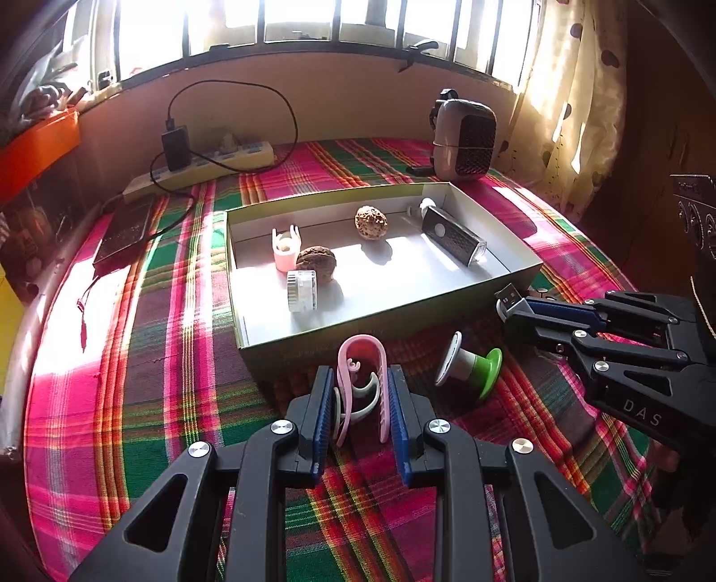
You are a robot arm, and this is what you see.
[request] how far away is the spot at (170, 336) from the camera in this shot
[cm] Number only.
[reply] 16.7
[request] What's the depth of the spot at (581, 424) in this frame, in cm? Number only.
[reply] 13.8
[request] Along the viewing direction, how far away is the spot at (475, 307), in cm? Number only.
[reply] 19.7
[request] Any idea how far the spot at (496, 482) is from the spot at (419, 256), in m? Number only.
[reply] 0.204
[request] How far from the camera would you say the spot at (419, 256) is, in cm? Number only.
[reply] 24.1
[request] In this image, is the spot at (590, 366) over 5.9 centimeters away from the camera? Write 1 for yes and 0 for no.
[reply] 1
